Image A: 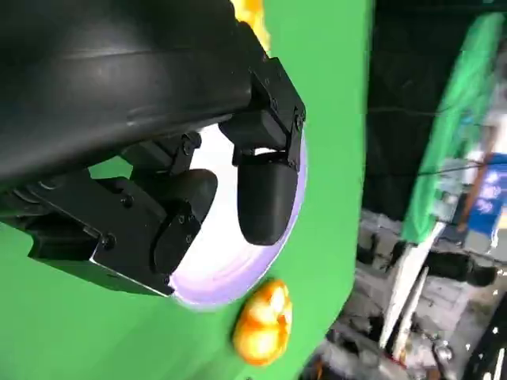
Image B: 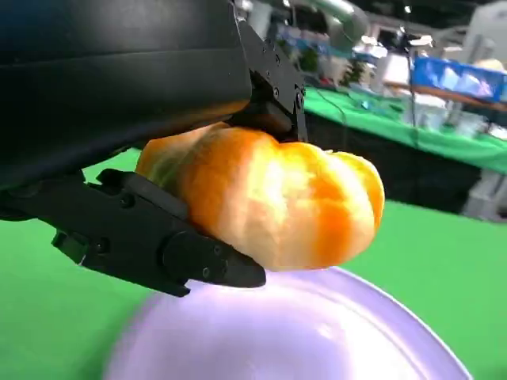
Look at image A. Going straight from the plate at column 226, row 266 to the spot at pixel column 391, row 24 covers seventy centimetres.
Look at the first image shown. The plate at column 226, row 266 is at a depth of thirty-three centimetres.
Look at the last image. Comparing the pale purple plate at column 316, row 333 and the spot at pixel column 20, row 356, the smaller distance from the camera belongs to the spot at pixel column 20, row 356.
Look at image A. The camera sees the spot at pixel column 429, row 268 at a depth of two hundred sixty-eight centimetres.
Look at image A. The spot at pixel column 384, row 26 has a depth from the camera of seventy-three centimetres.
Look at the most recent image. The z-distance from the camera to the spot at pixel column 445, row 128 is eighty-one centimetres.
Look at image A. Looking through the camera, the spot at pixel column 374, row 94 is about eighty-three centimetres away.
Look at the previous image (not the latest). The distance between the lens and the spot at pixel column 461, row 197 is ninety-four centimetres.
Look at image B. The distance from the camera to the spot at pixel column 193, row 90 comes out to seven centimetres.
